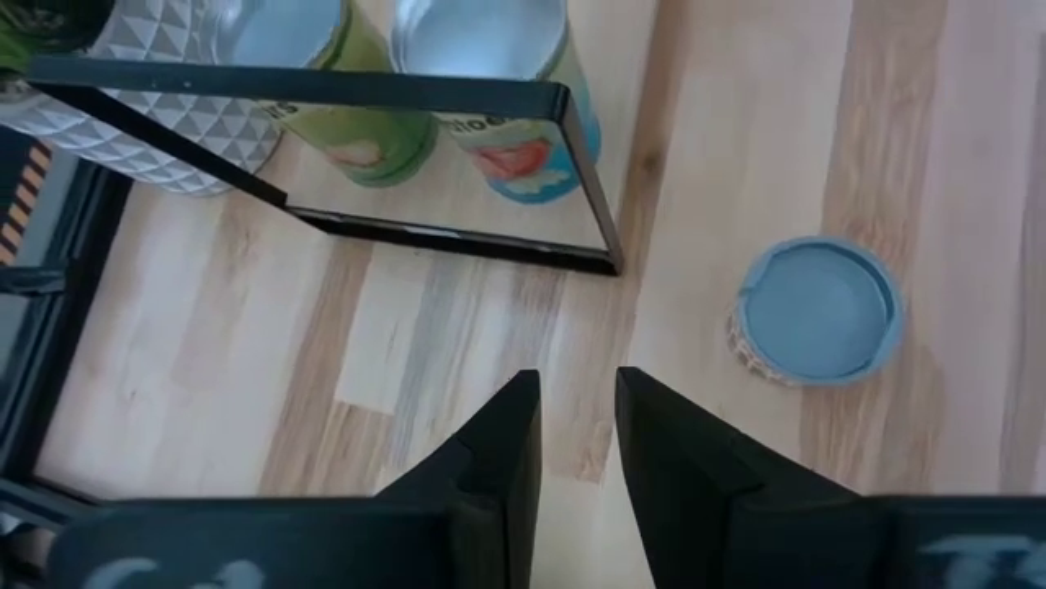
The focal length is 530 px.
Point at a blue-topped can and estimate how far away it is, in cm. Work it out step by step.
Location: (816, 308)
Edges: (799, 385), (841, 239)
Apparent size = √((841 − 799)² + (385 − 239)²) = 152 px
Actual size ≈ 6.6 cm
Distance = focal length × actual size ÷ apparent size = 530 × 6.6 ÷ 152 = 23.0 cm
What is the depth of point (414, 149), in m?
0.287
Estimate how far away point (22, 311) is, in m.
0.396
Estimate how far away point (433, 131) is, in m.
0.298
